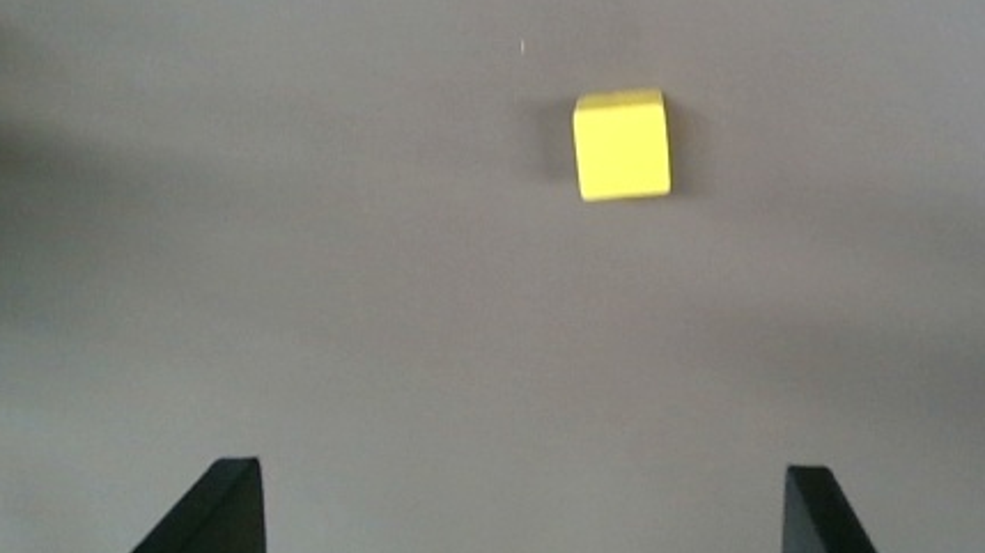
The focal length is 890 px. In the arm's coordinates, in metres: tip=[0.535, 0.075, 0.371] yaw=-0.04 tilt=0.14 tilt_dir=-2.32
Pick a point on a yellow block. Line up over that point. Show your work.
Yellow block: pixel (623, 161)
Going straight down, the gripper lands at: (619, 143)
Offset right in the image ≈ 0.002 m
Offset up in the image ≈ -0.010 m
Image right, in the arm's axes = (cos(yaw), sin(yaw)) = (cos(-0.04), sin(-0.04)) = (0.999, -0.040)
Image up, in the arm's axes = (-sin(yaw), cos(yaw)) = (0.040, 0.999)
Move = offset right × image right + offset up × image up = 0.002 × (0.999, -0.040) + (-0.010) × (0.040, 0.999) = (0.002, -0.010) m
New position = tip + move = (0.535, 0.075) + (0.002, -0.010) = (0.537, 0.065) m
Length of the move = √(0.002² + (-0.010)²) = 0.010 m
Lined up before moving (within 0.02 m)? 0.010 < 0.02, so yes
